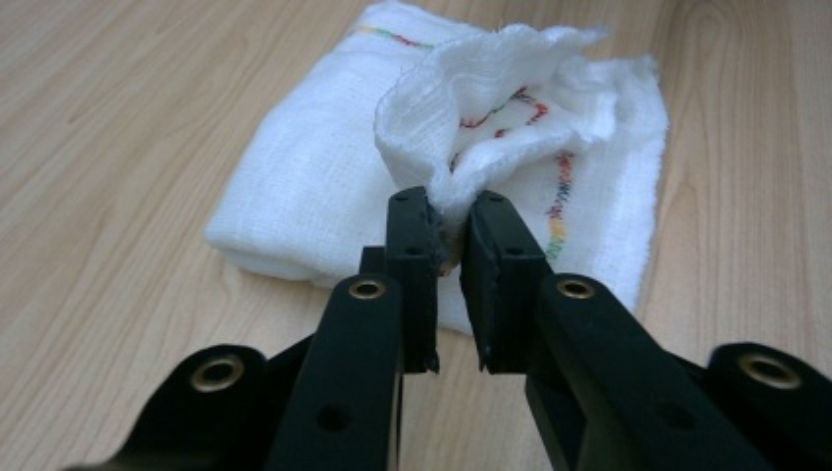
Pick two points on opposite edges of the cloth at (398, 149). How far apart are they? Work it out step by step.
Actual size ≈ 15.1 cm
Opposite edges: (258, 130), (655, 184)
Apparent size = √((655 - 258)² + (184 - 130)²) = 401 px
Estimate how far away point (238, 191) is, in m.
0.147
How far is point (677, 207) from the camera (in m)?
0.160
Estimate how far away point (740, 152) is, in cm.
16.8
